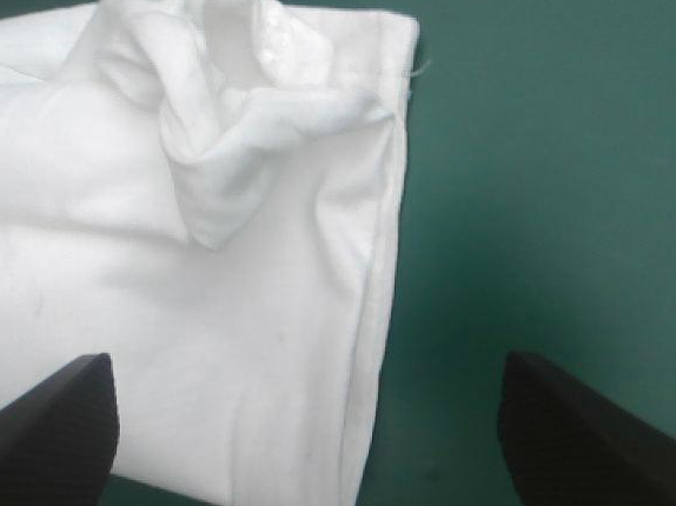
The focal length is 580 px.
distance from fingertips to the T-shirt located at [100, 246] = 0.12 m
